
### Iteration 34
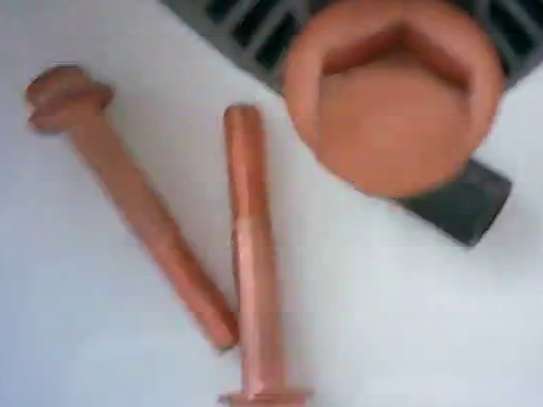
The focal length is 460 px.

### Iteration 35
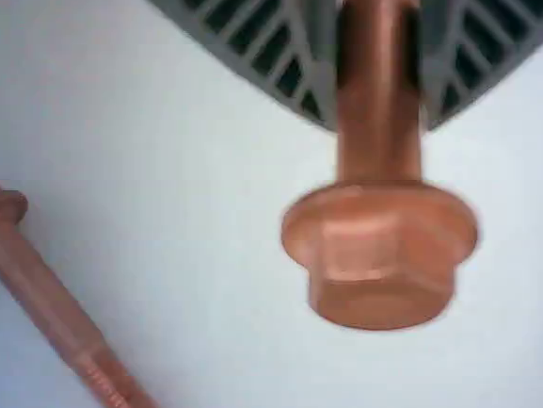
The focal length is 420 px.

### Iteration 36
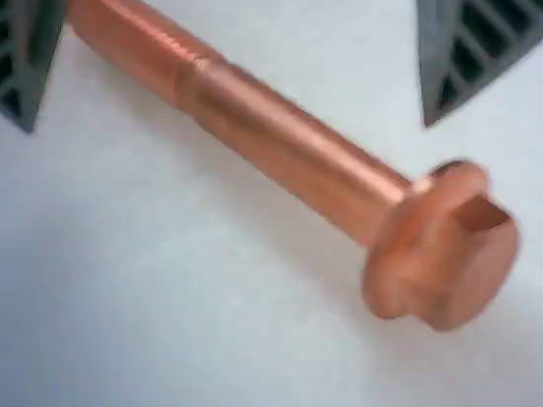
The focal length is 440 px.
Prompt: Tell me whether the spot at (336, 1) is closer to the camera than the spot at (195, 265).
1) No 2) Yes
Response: 2) Yes

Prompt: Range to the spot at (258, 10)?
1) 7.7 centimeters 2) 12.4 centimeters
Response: 2) 12.4 centimeters

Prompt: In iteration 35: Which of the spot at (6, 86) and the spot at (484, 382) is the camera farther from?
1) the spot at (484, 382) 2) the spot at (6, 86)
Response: 1) the spot at (484, 382)

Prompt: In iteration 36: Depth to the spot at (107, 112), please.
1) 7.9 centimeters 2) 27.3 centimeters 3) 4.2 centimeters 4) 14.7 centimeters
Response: 4) 14.7 centimeters

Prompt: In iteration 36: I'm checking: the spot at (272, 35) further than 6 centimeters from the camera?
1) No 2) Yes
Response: 2) Yes

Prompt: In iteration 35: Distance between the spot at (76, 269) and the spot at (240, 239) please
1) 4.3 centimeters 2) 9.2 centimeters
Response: 2) 9.2 centimeters

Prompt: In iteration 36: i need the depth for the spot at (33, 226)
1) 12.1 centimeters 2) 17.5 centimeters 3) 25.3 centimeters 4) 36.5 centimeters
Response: 2) 17.5 centimeters

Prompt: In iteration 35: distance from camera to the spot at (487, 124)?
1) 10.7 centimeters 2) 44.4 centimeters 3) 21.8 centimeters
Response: 3) 21.8 centimeters

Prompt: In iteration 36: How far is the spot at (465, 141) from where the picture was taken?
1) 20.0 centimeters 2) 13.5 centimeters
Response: 2) 13.5 centimeters

